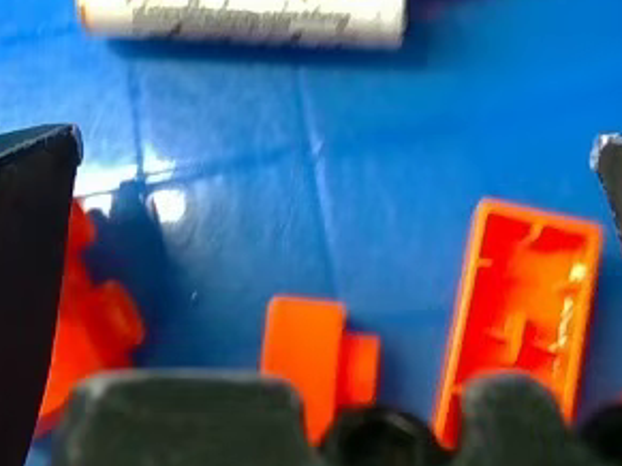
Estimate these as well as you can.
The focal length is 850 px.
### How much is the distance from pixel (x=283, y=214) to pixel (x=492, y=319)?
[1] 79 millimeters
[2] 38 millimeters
[2]

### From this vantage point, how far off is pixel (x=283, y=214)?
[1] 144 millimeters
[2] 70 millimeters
[1]

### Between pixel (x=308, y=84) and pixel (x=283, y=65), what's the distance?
6 millimeters

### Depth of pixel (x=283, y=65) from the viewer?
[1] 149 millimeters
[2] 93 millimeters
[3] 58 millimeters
[1]

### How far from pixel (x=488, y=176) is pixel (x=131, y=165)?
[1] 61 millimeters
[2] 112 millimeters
[1]

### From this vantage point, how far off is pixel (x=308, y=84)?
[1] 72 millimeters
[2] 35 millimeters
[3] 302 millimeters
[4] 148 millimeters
[4]

